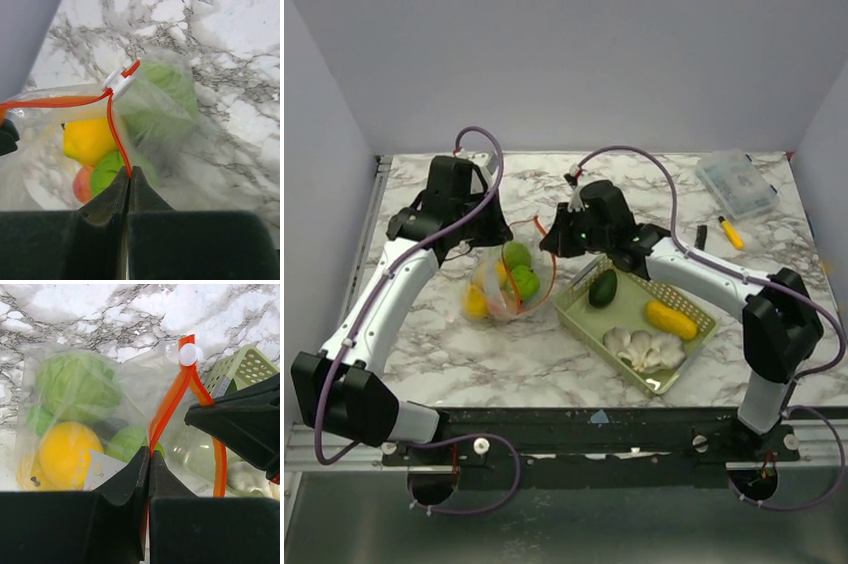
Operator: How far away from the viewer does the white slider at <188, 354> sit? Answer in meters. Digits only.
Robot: 0.151
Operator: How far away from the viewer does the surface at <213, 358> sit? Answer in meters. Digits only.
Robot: 0.398
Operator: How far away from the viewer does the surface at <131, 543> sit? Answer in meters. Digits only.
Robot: 0.065
